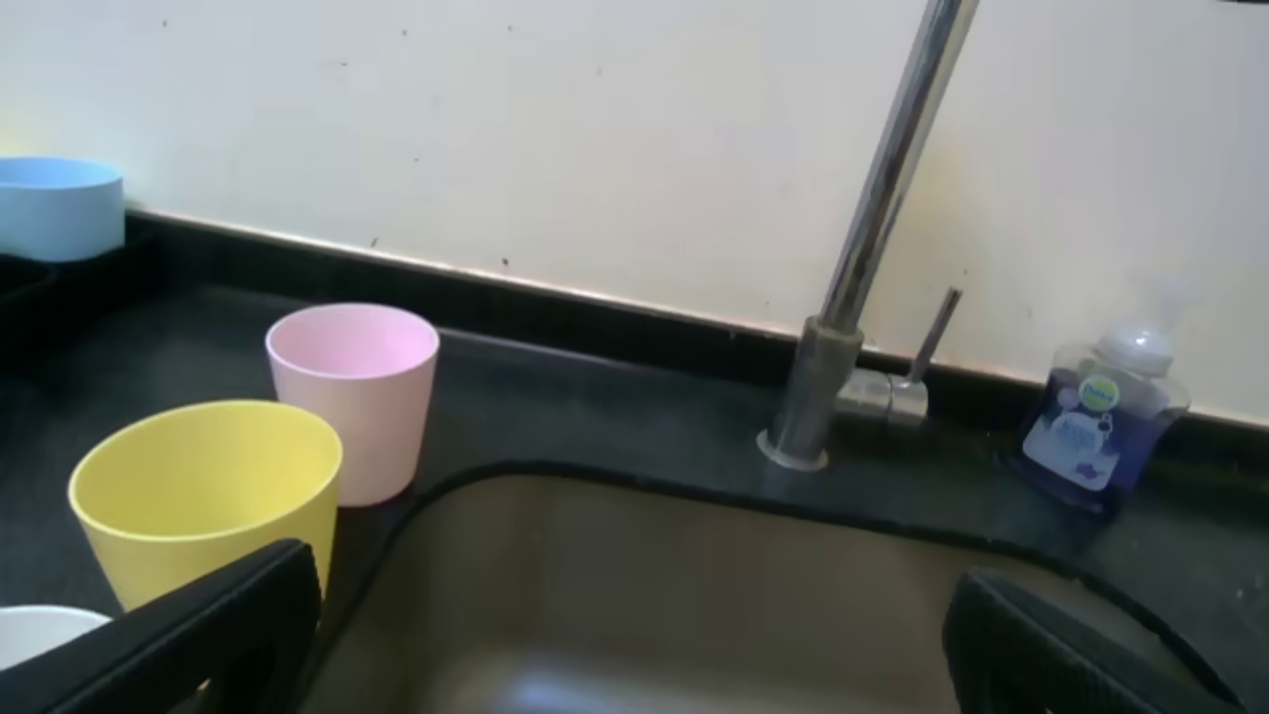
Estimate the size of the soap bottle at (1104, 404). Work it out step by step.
Physical span ≈ 13.7 cm
Edge pixels: (1047, 491), (1162, 320)
Apparent span = sqrt((1162 - 1047)^2 + (491 - 320)^2) = 206 px
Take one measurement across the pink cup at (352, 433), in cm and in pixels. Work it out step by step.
Physical span ≈ 10.1 cm
Edge pixels: (352, 304), (352, 504)
Apparent span = 504 - 304 = 200 px
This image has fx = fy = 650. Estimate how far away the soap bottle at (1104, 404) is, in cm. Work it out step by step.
Depth = focal length * physical span / apparent span = 650 * 13.7 / 206 = 43.2 cm
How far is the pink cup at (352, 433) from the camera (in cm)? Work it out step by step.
Depth = focal length * physical span / apparent span = 650 * 10.1 / 200 = 32.8 cm
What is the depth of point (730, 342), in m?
0.508
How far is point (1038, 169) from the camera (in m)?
0.465
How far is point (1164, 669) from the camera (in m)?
0.358
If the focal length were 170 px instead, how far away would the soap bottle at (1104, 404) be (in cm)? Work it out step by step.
Depth = focal length * physical span / apparent span = 170 * 13.7 / 206 = 11.3 cm
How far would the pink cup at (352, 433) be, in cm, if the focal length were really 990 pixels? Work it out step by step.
Depth = focal length * physical span / apparent span = 990 * 10.1 / 200 = 50.0 cm
